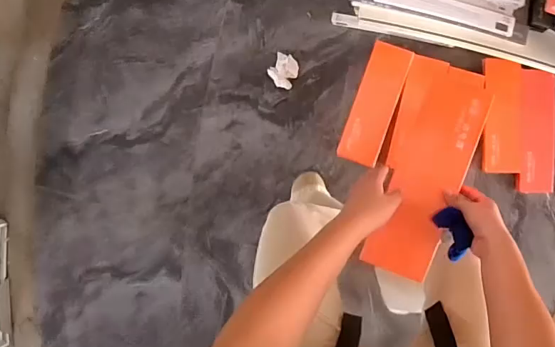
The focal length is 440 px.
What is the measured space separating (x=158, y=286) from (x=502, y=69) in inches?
48.66

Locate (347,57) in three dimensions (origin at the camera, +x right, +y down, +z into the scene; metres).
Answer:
(0.185, -0.324, 1.178)

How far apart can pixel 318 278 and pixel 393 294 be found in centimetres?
73.0

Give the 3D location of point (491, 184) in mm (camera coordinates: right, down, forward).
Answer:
(591, 27, 1110)

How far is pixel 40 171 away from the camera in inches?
55.37

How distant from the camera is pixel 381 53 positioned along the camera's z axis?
1067 millimetres

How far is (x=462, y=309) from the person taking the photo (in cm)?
60.3

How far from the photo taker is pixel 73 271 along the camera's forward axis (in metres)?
1.452

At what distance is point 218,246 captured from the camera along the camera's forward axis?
1.322 m

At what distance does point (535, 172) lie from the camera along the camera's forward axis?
3.392ft

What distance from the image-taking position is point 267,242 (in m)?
0.726

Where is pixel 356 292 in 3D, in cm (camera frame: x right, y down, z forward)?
(22.5, 34.7, 122.8)

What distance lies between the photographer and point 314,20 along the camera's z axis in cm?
117.7

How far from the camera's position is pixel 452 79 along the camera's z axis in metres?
1.055

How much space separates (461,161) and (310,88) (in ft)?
2.180
